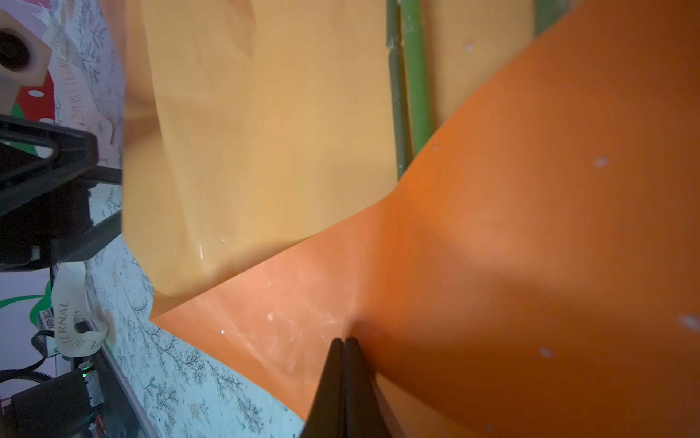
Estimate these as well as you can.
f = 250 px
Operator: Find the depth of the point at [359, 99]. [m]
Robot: Its depth is about 0.084 meters.
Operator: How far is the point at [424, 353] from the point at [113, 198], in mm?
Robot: Somewhere around 315 millimeters.
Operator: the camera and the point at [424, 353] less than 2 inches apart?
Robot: no
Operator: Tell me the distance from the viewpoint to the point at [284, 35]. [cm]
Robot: Estimated at 9.6 centimeters.
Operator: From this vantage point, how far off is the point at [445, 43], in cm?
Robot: The depth is 6.9 centimeters.
